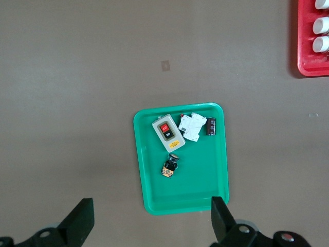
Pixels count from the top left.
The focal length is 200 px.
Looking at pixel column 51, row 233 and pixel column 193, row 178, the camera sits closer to pixel column 51, row 233.
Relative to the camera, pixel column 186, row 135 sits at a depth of five hundred seventy-seven millimetres.
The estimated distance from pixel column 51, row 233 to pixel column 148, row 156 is five hundred sixteen millimetres.
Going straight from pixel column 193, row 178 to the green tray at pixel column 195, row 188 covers thirty-four millimetres.
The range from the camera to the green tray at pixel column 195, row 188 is six hundred thirty-five millimetres.
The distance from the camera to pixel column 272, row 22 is five hundred sixty-five millimetres.
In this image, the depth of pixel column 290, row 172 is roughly six hundred twenty-nine millimetres.
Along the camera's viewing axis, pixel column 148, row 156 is six hundred eighteen millimetres out.
